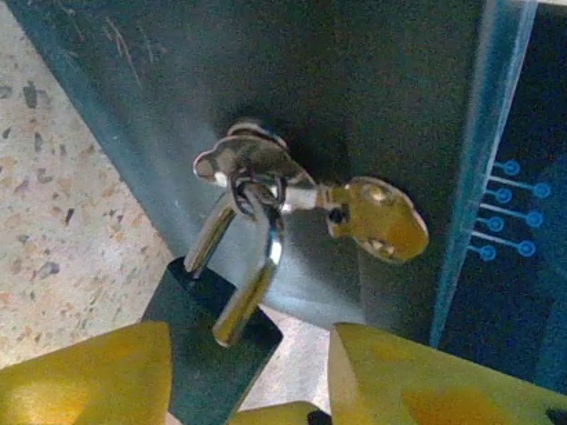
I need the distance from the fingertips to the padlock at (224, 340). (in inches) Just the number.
0.2
